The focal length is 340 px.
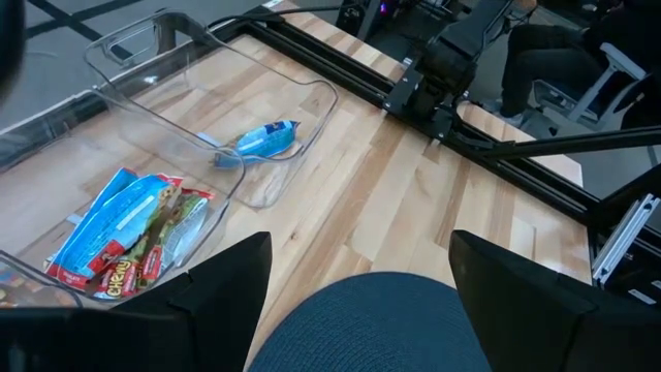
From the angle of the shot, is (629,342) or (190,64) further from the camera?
(190,64)

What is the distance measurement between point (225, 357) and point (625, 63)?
231.9 cm

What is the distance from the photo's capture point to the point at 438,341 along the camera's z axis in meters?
0.381

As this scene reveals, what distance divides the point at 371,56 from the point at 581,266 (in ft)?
1.810

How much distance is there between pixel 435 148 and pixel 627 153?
9.476ft

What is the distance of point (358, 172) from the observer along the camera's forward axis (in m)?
0.509

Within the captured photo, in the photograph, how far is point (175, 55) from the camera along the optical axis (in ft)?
1.727

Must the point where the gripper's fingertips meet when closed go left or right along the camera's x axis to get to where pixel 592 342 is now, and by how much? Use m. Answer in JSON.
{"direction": "right", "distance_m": 0.034}

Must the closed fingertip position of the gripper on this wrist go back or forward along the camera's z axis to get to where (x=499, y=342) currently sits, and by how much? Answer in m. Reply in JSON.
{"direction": "back", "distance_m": 0.028}

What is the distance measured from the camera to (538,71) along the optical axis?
1.947 m

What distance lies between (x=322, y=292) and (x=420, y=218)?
0.194 m

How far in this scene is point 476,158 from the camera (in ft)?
1.963

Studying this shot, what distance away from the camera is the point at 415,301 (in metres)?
0.403

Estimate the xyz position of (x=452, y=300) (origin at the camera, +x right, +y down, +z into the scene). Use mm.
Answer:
(151, 140, 418)

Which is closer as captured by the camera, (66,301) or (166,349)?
(166,349)

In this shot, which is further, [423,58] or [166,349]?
[423,58]

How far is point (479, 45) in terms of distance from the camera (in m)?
0.496

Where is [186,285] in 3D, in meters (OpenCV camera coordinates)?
(-0.030, 0.020, 0.068)

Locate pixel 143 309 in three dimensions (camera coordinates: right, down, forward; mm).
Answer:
(-34, 21, 59)

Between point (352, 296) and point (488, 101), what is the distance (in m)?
2.318

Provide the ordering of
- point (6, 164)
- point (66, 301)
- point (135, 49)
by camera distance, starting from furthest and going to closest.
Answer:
point (135, 49), point (6, 164), point (66, 301)

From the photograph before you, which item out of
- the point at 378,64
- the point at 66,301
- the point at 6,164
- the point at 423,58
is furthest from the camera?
the point at 378,64

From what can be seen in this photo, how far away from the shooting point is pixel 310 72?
2.047 ft

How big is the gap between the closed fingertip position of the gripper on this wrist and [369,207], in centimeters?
36.6

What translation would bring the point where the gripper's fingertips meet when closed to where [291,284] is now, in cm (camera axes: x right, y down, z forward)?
(-5.6, 8.8, 26.5)

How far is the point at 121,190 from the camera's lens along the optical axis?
0.347 m

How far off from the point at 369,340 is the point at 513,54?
7.375ft
